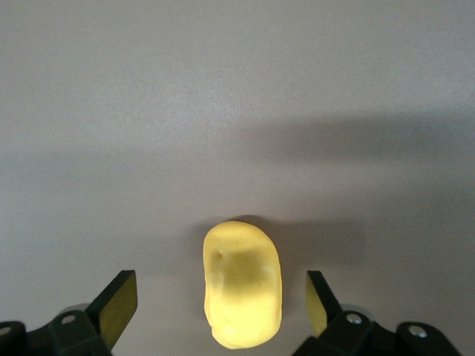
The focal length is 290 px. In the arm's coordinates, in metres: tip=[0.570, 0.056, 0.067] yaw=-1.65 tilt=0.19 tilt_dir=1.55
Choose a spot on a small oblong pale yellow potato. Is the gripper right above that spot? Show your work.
Small oblong pale yellow potato: at (243, 297)
Where the gripper would land: (230, 273)
Error right in the image ≈ 0.008 m
Error up in the image ≈ -0.015 m
Image right, in the arm's axes = (cos(yaw), sin(yaw)) = (cos(-1.65), sin(-1.65)) = (-0.079, -0.997)
Image up, in the arm's axes = (-sin(yaw), cos(yaw)) = (0.997, -0.079)
Move = error right * image right + error up * image up = 0.008 * (-0.079, -0.997) + (-0.015) * (0.997, -0.079) = (-0.016, -0.007) m
New position = tip + move = (0.570, 0.056) + (-0.016, -0.007) = (0.554, 0.049) m
Distance to move = sqrt((-0.016)^2 + (-0.007)^2) = 0.017 m
Lined up (within 0.02 m)? 0.017 < 0.02, so yes
